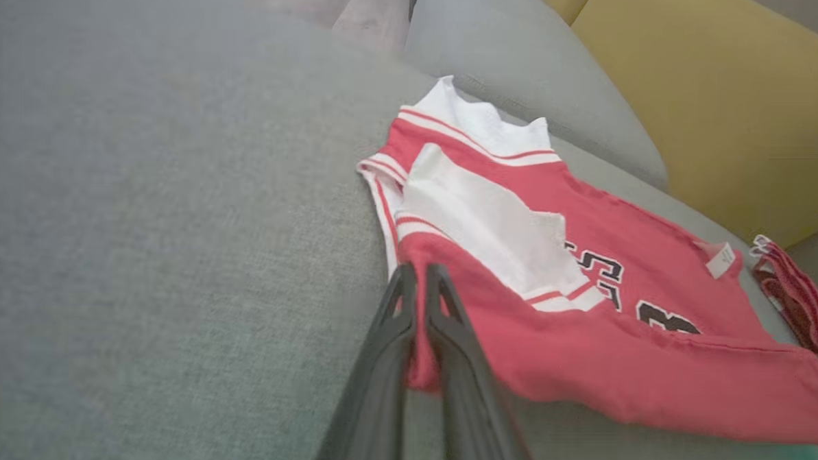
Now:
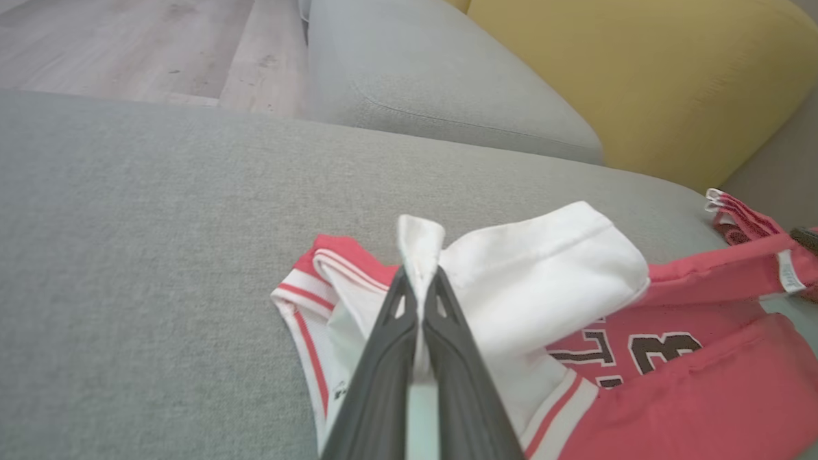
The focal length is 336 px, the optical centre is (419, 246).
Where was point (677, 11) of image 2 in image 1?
[781, 68]
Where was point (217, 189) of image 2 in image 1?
[332, 82]
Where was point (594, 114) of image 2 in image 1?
[667, 149]
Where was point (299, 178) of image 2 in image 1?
[395, 96]
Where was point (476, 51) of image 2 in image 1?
[570, 58]
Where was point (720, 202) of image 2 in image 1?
[765, 249]
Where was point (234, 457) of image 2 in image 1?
[312, 246]
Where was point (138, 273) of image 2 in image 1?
[268, 113]
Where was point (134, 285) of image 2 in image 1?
[264, 119]
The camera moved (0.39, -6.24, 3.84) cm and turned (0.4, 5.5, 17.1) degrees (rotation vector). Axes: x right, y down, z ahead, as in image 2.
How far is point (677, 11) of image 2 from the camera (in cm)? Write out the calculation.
Match in image 1: (781, 68)
Lens distortion: too large to triangulate
Depth ~ 62.0 cm
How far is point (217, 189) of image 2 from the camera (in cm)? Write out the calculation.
Match in image 1: (332, 82)
Lens distortion: small
With the camera's turn undone = (332, 82) rotated by (-0.4, -5.5, -17.1) degrees = (251, 118)
Disparity in y = 118 - 189 = -71 px
Pixels from centre = 118 - 246 = -128 px
Depth = (focal length * move down - pixels from centre * move ahead) / disparity = (336 * (-6.24) - (-128) * 3.84) / (-71) = (-2096.64 - (-491.52)) / (-71) = -1605.12 / (-71) = 22.6 cm
